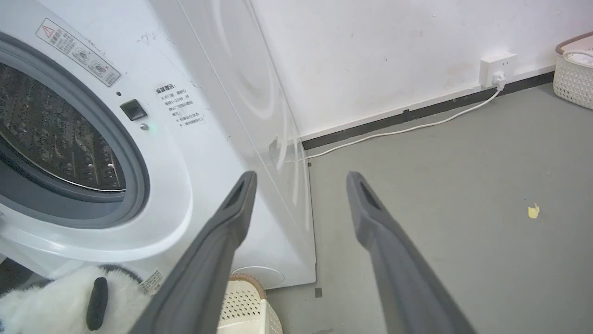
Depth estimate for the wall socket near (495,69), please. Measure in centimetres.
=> Its depth is about 70 cm.
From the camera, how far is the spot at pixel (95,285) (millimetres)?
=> 248 mm or so.
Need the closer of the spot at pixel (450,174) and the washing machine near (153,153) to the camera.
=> The washing machine near (153,153).
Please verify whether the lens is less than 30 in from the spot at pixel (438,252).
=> yep
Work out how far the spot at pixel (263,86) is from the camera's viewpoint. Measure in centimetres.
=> Looks like 49 cm.
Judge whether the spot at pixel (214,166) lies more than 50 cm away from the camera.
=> nope
